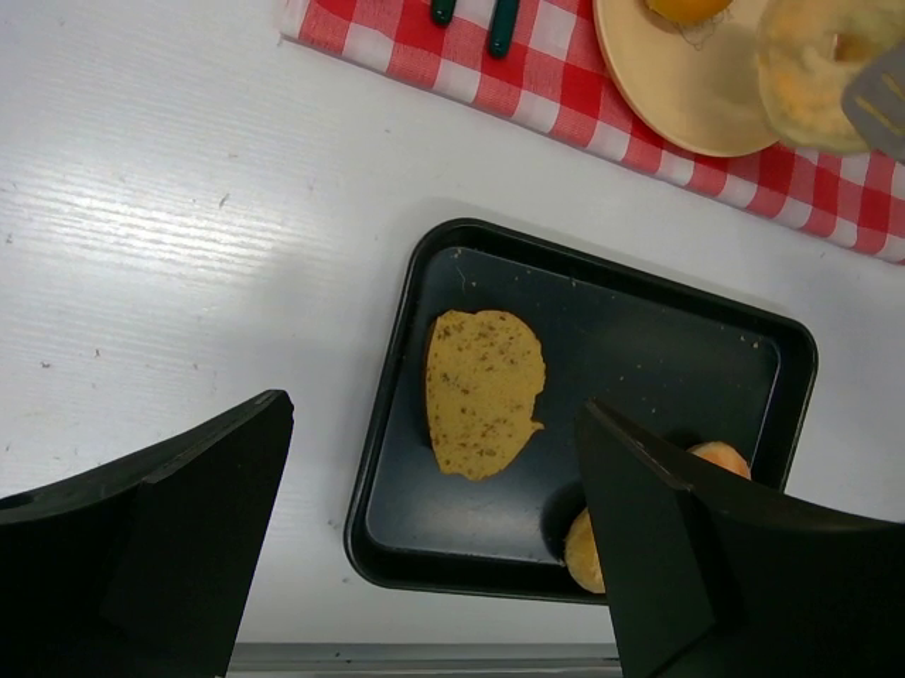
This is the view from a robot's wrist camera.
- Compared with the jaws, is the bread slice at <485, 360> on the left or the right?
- For the bread slice at <485, 360>, it's right.
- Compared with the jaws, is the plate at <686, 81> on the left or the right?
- For the plate at <686, 81>, it's right.
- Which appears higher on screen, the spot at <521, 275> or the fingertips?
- The spot at <521, 275> is higher in the 2D image.
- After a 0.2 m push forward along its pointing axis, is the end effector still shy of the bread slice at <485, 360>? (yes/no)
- no
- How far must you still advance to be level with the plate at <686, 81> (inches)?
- About 12.1 in along the axis.
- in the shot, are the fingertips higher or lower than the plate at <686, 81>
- In the shot, the fingertips appear lower than the plate at <686, 81>.
